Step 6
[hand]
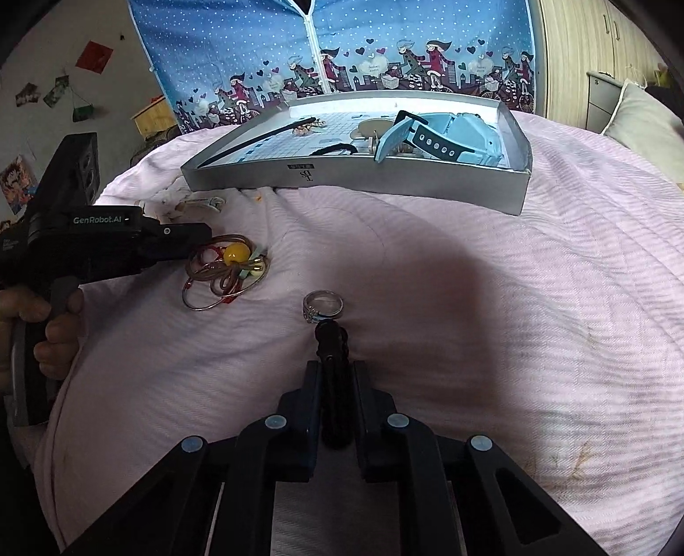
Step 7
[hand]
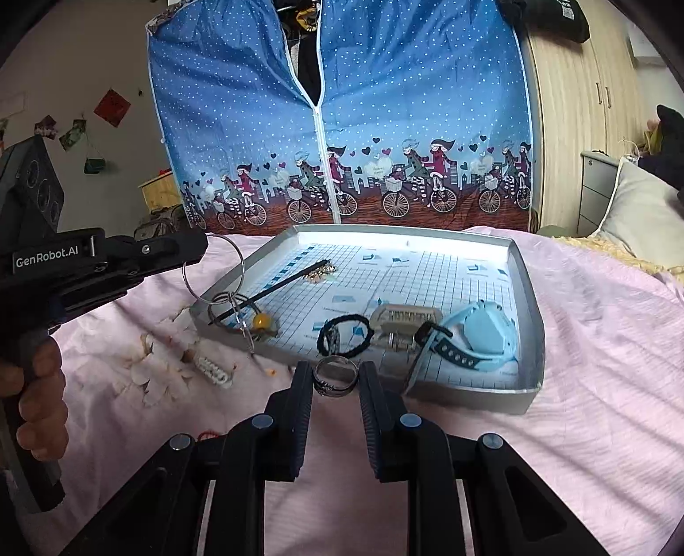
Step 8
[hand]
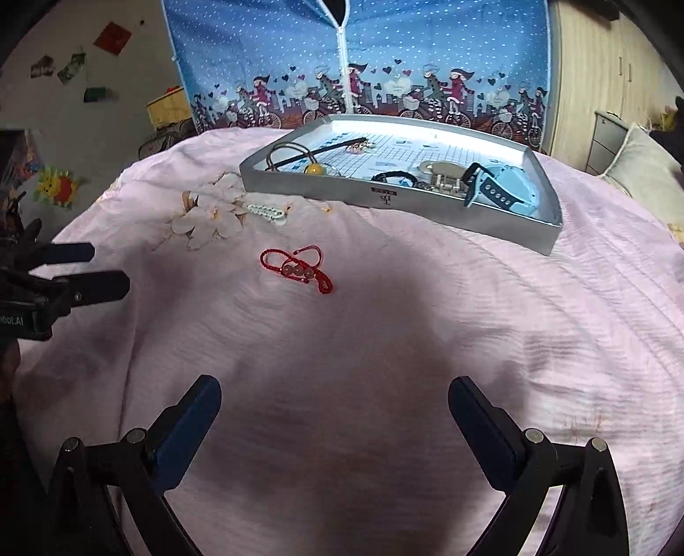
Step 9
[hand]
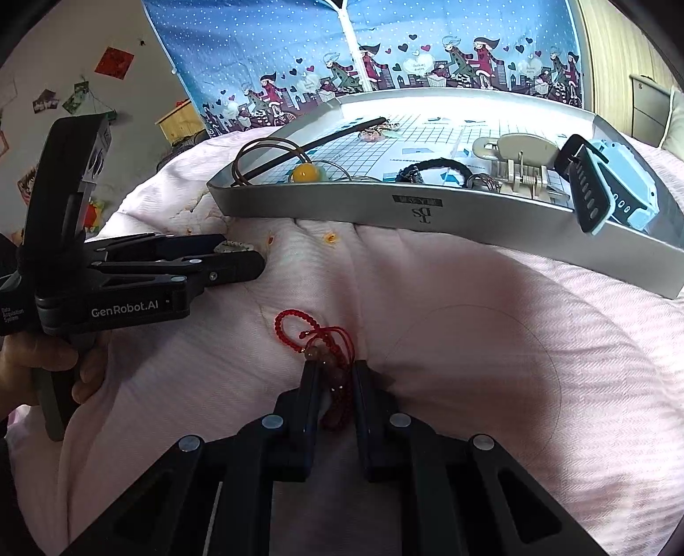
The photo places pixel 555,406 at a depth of 0.061 metres.
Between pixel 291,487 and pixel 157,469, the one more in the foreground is pixel 157,469.
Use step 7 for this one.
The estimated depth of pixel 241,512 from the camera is 0.040 metres.
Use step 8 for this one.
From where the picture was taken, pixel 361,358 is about 0.145 metres away.
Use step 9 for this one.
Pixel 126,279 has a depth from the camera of 0.096 metres.
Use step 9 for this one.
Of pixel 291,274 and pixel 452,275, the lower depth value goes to pixel 452,275.
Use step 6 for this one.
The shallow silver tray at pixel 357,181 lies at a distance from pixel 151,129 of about 1.714 metres.
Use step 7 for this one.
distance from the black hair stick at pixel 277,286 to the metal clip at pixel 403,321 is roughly 0.168 metres
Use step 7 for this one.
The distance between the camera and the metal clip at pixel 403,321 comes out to 0.214 metres.
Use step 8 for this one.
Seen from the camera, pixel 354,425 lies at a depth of 0.115 metres.
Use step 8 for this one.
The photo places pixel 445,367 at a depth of 0.135 metres.
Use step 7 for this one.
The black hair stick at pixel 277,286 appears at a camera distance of 0.320 metres.
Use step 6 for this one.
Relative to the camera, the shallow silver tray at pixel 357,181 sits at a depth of 0.189 metres.
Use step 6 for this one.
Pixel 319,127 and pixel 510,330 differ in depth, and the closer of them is pixel 510,330.
